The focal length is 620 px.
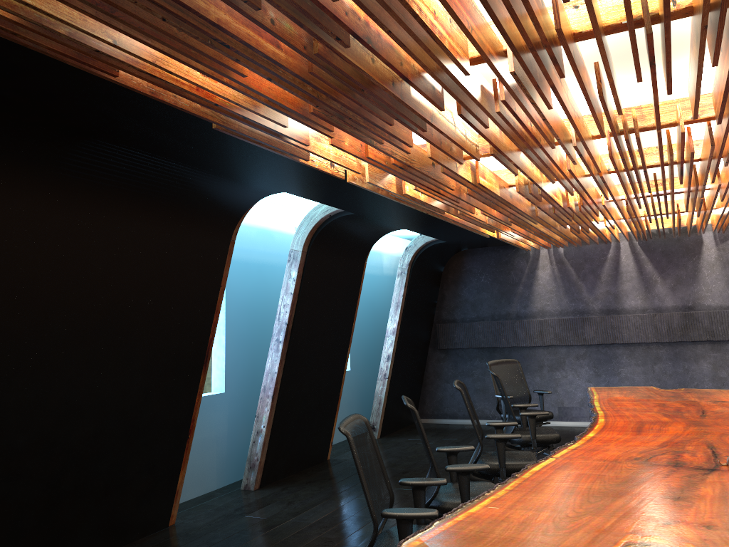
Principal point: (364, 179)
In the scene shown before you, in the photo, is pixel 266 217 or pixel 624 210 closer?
pixel 624 210

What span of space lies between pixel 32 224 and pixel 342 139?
2209 millimetres

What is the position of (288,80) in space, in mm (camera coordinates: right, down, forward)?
(-364, -475, 2998)

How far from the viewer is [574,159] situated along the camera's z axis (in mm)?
4833

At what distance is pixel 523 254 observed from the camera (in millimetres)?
11122

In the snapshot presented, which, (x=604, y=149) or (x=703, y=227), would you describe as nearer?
(x=604, y=149)

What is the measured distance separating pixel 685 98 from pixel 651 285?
6.44m

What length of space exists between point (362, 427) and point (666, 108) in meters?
3.14

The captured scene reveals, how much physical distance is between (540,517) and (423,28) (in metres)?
2.35

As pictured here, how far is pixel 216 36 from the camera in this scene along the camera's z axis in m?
2.52

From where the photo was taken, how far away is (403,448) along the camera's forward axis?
906 centimetres

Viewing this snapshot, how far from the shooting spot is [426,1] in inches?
101

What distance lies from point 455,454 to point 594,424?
4.85 ft

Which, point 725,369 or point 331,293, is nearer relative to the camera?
point 331,293

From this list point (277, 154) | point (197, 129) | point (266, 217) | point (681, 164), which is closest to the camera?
point (197, 129)

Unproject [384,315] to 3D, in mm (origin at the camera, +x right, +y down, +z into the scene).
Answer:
(376, 2600, 11997)

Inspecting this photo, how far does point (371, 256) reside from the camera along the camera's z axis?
11.9 meters

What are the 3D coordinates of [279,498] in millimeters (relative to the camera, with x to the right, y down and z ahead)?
(-910, 3406, 6682)

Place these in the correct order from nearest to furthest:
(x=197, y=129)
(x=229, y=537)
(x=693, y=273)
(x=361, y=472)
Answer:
(x=361, y=472) → (x=197, y=129) → (x=229, y=537) → (x=693, y=273)

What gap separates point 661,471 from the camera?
3.72 metres

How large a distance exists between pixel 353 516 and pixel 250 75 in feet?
15.4

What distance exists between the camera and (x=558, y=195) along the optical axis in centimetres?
664

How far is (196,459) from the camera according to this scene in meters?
6.98
